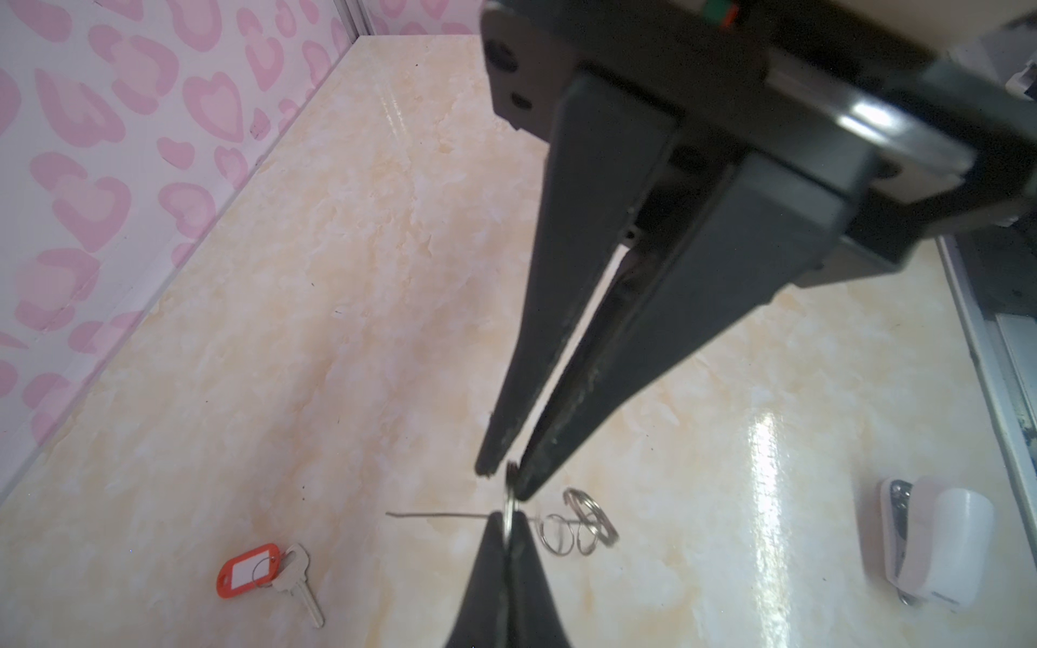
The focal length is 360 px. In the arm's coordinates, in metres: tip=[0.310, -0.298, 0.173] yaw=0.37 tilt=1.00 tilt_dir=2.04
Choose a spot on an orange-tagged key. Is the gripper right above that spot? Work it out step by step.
Orange-tagged key: at (263, 573)
Where the gripper would land: (539, 543)
Offset right in the image ≈ -0.186 m
Offset up in the image ≈ -0.013 m
Image right, in the arm's axes = (cos(yaw), sin(yaw)) = (cos(0.37), sin(0.37)) = (0.932, 0.362)
Image up, in the arm's axes = (-sin(yaw), cos(yaw)) = (-0.362, 0.932)
Move = offset right × image right + offset up × image up = -0.186 × (0.932, 0.362) + (-0.013) × (-0.362, 0.932) = (-0.169, -0.079) m
Goal = tip + move = (0.310, -0.298) + (-0.169, -0.079) = (0.141, -0.377) m
Distance to move = √((-0.169)² + (-0.079)²) = 0.187 m
Lined up (within 0.02 m)? 0.187 ≥ 0.02, so no
